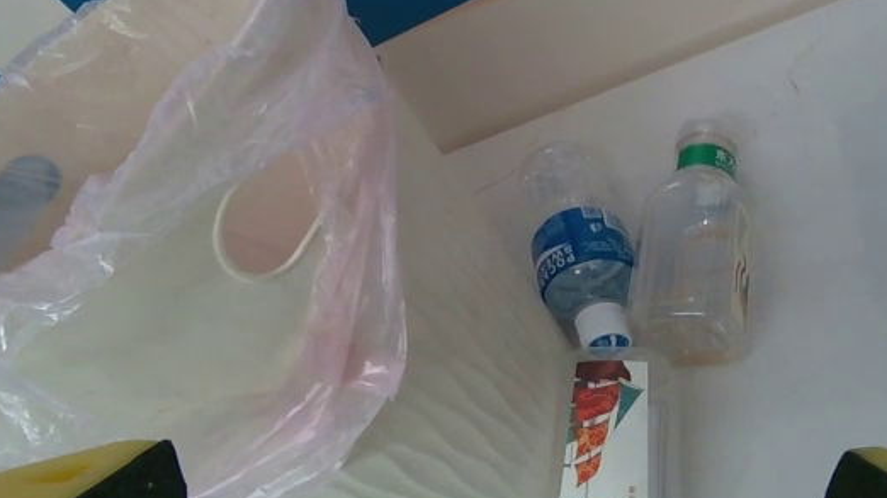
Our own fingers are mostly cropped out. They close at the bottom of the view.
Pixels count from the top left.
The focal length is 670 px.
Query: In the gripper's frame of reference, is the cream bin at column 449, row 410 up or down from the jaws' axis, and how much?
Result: Down by 12.7 cm
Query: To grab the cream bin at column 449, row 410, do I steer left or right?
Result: Left
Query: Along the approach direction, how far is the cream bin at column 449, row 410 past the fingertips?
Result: 15.9 cm
